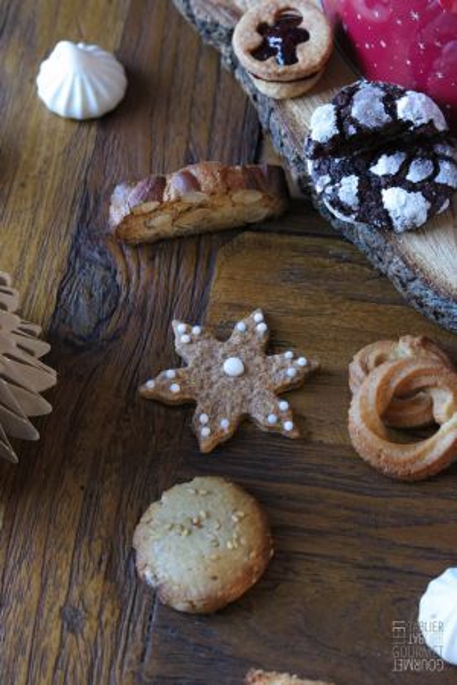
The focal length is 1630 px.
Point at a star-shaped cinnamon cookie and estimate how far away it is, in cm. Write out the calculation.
Position in the image: (230, 381)
Opposite edges: (142, 385), (300, 384)
Span in pixels = sqrt((300 - 142)^2 + (385 - 384)^2) = 158 px
True span ≈ 6.3 cm
Distance from the camera = focal length * true span / span in pixels = 1630 * 6.3 / 158 = 65.0 cm
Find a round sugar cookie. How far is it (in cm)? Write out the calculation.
Position in the image: (203, 545)
Opposite edges: (150, 585), (258, 504)
Span in pixels = sqrt((258 - 150)^2 + (585 - 504)^2) = 135 px
True span ≈ 5.0 cm
Distance from the camera = focal length * true span / span in pixels = 1630 * 5.0 / 135 = 60.4 cm
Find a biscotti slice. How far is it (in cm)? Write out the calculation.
Position in the image: (197, 201)
Opposite edges: (110, 216), (285, 186)
Span in pixels = sqrt((285 - 110)^2 + (216 - 186)^2) = 178 px
True span ≈ 7.3 cm
Distance from the camera = focal length * true span / span in pixels = 1630 * 7.3 / 178 = 66.8 cm
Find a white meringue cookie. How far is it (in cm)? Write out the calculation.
Position in the image: (81, 81)
Opposite edges: (38, 76), (125, 86)
Span in pixels = sqrt((125 - 38)^2 + (86 - 76)^2) = 88 px
True span ≈ 3.8 cm
Distance from the camera = focal length * true span / span in pixels = 1630 * 3.8 / 88 = 70.4 cm
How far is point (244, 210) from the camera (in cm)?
67.7
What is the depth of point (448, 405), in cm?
62.4
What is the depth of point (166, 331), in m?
0.67
